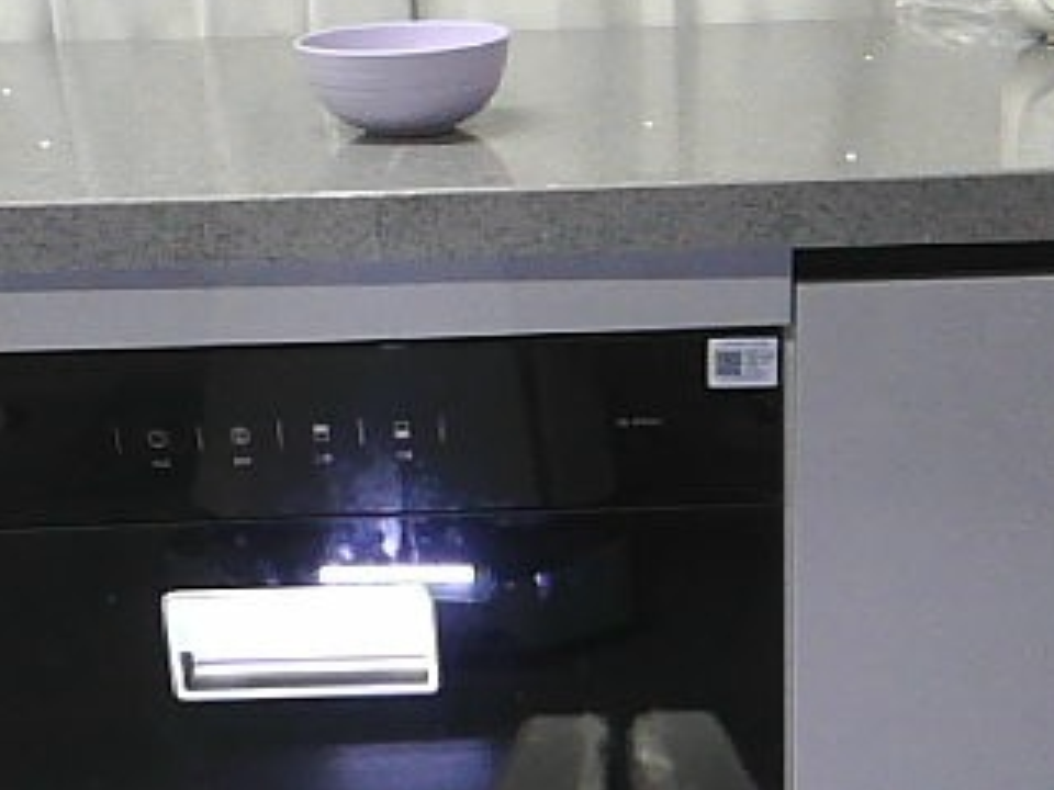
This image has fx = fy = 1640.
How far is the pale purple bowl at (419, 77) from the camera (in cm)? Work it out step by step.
True size ≈ 11.5 cm
Opposite edges: (307, 77), (499, 77)
Size in pixels = 499 - 307 = 192 px
Distance from the camera = focal length · true size / size in pixels = 1640 · 11.5 / 192 = 98.2 cm
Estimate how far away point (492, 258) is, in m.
0.906
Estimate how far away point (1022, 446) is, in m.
0.947
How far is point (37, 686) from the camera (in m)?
1.017
